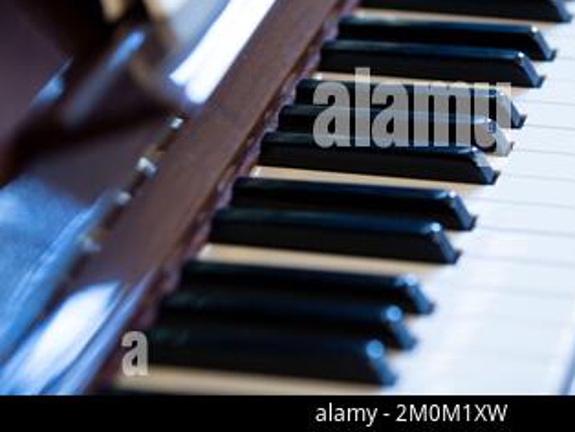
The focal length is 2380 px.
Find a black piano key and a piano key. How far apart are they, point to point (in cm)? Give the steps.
Black piano key: pixel (286, 315), depth ≈ 82.6 cm
Piano key: pixel (427, 273), depth ≈ 85.7 cm
Offset in the image plane ≈ 5.1 cm
Depth offset = 85.7 − 82.6 = 3.1 cm
Distance = √(offset in the image plane² + depth offset²) = √(5.1² + 3.1²) = 6.0 cm
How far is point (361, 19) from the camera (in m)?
1.00
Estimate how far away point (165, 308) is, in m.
0.84
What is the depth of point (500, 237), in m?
0.88
